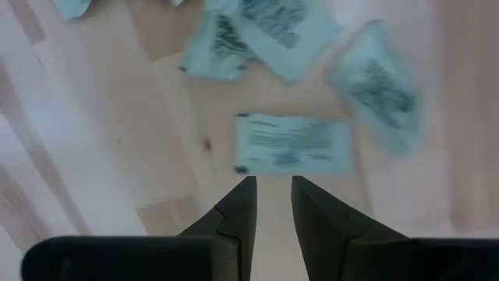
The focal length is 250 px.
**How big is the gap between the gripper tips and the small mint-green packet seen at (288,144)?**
Estimated at 1.1 in.

